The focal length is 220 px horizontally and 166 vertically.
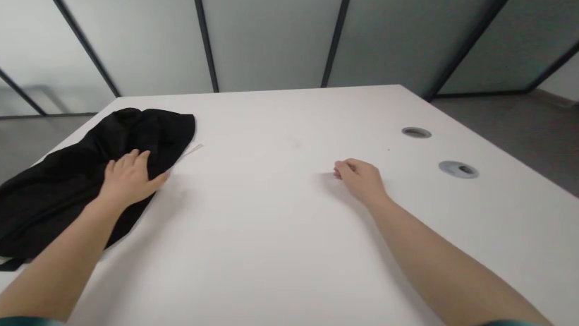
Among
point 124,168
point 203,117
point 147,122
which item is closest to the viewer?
point 124,168

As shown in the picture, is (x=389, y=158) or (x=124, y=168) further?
(x=389, y=158)

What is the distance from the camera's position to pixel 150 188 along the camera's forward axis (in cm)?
34.8

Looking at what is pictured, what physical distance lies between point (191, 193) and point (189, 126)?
33.4 cm

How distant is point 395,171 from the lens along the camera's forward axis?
581 mm

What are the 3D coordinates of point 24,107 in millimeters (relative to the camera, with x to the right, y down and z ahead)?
(-3142, -875, 1902)

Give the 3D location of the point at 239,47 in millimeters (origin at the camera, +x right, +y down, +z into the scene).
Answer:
(-404, -1265, 1694)

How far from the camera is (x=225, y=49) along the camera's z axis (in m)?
1.67

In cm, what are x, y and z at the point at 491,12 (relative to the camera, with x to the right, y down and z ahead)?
(136.9, -141.1, 183.6)

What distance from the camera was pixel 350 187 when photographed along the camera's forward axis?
464 mm

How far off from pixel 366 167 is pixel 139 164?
43.3 cm

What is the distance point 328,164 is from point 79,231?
1.713 feet

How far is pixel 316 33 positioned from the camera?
1.71 metres

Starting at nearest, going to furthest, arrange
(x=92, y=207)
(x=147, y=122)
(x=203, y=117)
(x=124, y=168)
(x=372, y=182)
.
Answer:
1. (x=92, y=207)
2. (x=124, y=168)
3. (x=372, y=182)
4. (x=147, y=122)
5. (x=203, y=117)

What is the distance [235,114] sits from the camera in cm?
75.8

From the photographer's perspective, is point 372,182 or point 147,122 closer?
point 372,182

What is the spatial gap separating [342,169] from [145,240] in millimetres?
406

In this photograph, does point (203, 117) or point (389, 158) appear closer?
point (389, 158)

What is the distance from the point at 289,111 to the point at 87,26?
200.1 cm

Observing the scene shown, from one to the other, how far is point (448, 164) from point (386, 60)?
1894 millimetres

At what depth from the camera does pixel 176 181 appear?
46.5 cm

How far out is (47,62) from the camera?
57.25 inches

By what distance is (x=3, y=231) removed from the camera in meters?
0.27
